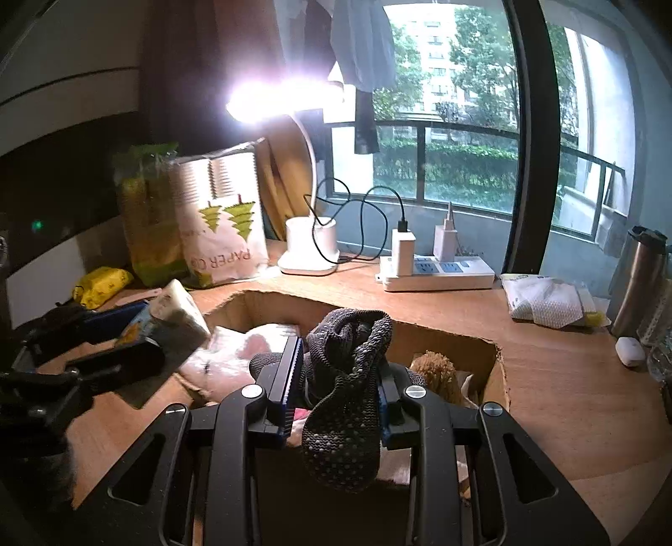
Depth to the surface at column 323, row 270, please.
433 mm
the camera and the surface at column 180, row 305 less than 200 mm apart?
yes
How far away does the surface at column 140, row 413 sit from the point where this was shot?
185 mm
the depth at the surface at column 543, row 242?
377 mm
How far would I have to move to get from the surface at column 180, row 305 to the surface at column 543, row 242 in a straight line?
559 mm
